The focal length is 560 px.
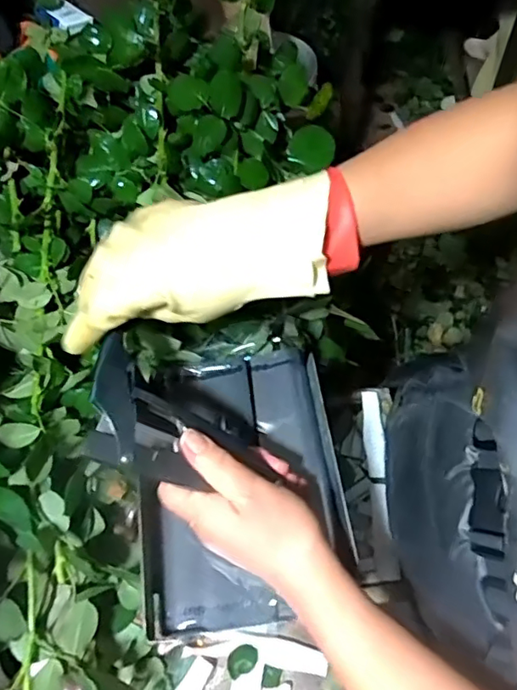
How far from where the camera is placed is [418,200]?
14.50 inches

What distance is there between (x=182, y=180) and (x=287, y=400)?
29.8 centimetres

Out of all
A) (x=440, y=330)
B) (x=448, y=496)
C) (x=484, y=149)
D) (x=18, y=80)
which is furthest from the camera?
(x=440, y=330)

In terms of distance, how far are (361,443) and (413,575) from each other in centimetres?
18.0

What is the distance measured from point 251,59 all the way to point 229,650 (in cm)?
67.5

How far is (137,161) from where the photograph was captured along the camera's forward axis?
635 mm

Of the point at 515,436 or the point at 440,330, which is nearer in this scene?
the point at 515,436

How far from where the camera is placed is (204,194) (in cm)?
62.2

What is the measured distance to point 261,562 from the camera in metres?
0.377

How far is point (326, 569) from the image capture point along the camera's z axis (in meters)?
0.366

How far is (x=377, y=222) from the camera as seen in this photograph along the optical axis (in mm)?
372

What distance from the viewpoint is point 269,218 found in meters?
0.356

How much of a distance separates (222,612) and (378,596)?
0.603ft

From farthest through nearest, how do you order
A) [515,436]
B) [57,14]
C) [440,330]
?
[440,330]
[57,14]
[515,436]

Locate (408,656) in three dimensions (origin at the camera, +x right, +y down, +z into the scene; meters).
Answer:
(0.089, 0.184, 0.341)

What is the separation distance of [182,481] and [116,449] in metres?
0.050

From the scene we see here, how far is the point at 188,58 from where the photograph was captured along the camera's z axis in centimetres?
74.5

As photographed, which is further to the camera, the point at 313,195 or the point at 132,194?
the point at 132,194

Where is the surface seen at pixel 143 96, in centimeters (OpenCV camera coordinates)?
(-14.2, -30.6, 67.0)

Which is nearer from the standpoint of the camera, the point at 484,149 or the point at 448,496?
the point at 484,149

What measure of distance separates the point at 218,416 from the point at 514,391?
0.902 ft

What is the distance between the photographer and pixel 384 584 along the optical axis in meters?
0.542

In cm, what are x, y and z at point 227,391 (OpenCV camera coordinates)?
(-2.8, 4.0, 49.3)
